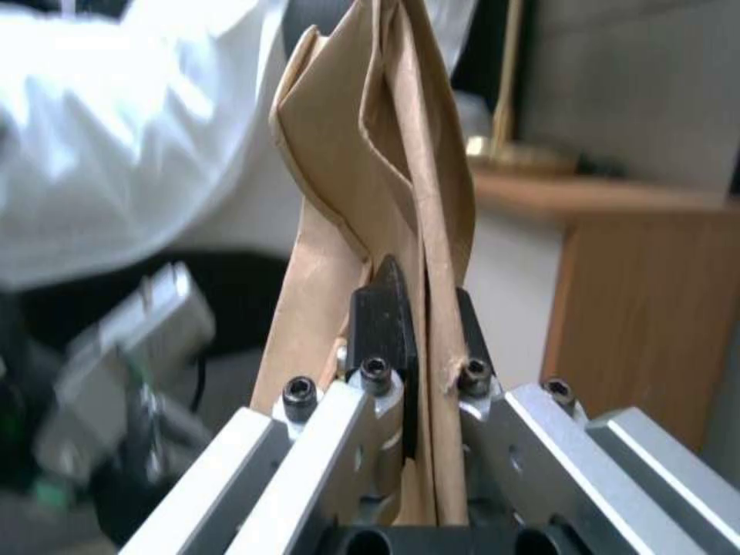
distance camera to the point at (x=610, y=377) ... 32 cm
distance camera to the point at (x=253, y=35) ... 49 cm
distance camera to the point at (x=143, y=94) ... 39 cm
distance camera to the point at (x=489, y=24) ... 70 cm
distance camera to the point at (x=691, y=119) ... 45 cm
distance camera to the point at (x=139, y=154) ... 40 cm
